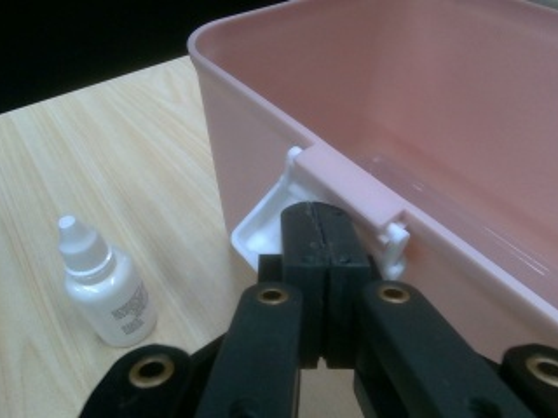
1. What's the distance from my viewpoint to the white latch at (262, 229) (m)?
0.099 m
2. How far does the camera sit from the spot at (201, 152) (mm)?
305 mm
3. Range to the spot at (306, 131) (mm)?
102 mm
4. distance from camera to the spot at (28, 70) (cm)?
39.1 cm
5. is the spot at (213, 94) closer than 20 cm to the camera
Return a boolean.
true
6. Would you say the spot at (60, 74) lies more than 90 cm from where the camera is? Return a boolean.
false
